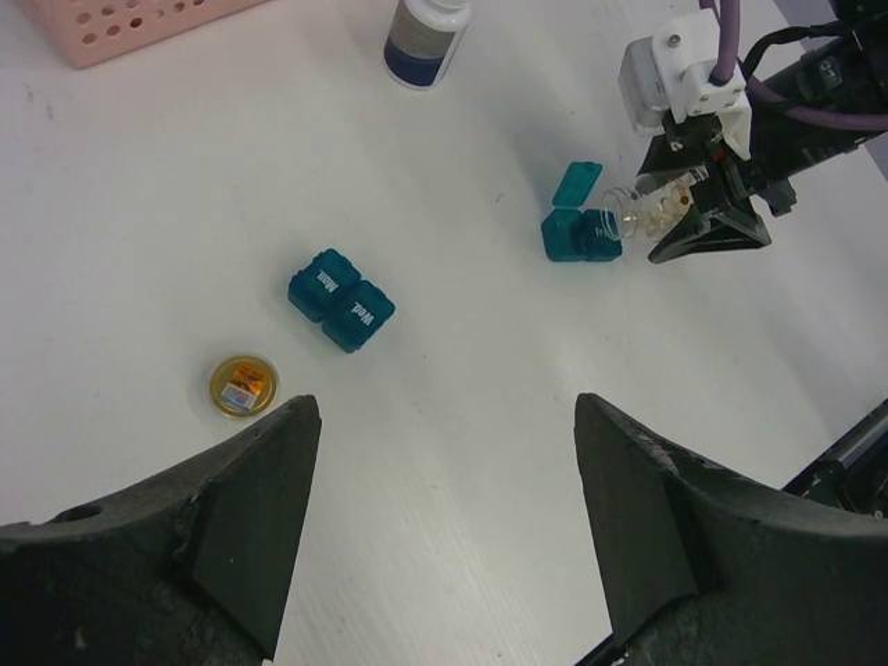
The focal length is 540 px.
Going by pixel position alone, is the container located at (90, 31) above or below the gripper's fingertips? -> above
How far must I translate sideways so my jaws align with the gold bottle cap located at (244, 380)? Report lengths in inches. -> left: 4.5 inches
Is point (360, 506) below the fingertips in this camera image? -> yes
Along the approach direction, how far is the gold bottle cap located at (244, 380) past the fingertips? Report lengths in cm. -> about 9.3 centimetres
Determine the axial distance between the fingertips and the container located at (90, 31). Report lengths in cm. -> about 26.2 centimetres
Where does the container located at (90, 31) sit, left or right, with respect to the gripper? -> left
